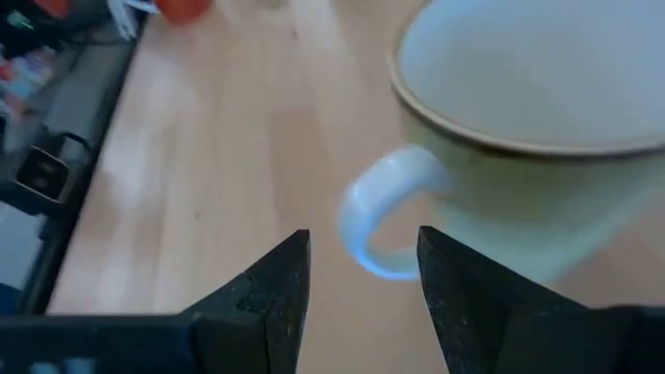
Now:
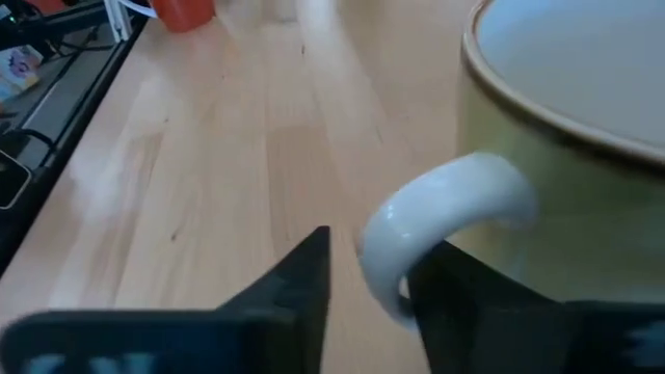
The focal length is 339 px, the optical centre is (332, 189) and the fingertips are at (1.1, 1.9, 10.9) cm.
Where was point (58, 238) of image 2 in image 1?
[104, 225]
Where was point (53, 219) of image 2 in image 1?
[96, 211]
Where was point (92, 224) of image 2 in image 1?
[130, 212]
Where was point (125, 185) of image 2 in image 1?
[152, 175]
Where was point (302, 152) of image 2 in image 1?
[299, 134]
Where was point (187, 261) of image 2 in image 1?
[210, 237]
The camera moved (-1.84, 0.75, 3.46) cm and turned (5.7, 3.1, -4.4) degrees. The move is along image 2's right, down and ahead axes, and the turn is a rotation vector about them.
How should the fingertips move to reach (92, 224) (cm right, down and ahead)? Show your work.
In image 1: (130, 212)
Lens distortion: small
With the camera's turn undone = (130, 212) rotated by (-5.7, -3.1, 4.4) degrees = (100, 231)
Shift in x = 100 - 92 = 8 px, too small to triangulate
Depth by eye ≈ 24.2 cm
Right of the camera ≈ -17.4 cm
Down from the camera ≈ 2.6 cm
Offset = (right, down, depth) - fingertips = (-17.4, 2.6, 24.2) - (1.1, 1.9, 10.9) = (-18.5, 0.7, 13.3) cm
Between the fingers? no
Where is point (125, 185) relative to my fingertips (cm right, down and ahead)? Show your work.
In image 1: (152, 175)
Lens distortion: small
With the camera's turn undone = (152, 175) rotated by (-5.7, -3.1, 4.4) degrees = (128, 194)
Shift in y = 194 - 185 = 9 px, too small to triangulate
Depth by eye ≈ 26.7 cm
Right of the camera ≈ -16.5 cm
Down from the camera ≈ -0.3 cm
Offset = (right, down, depth) - fingertips = (-16.5, -0.3, 26.7) - (1.1, 1.9, 10.9) = (-17.6, -2.2, 15.8) cm
Between the fingers? no
